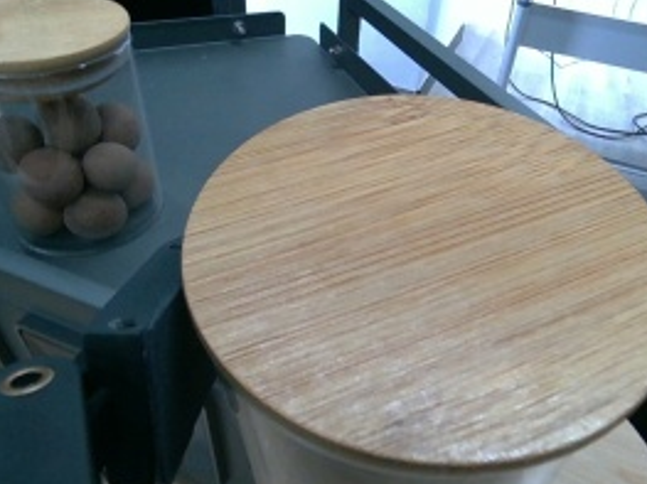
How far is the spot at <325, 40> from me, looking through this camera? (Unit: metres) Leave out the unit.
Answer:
0.340
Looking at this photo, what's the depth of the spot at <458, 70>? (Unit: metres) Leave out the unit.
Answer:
0.231
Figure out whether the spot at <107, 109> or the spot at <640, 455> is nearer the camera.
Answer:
spot at <107, 109>
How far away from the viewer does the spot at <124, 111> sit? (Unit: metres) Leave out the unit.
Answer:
0.181
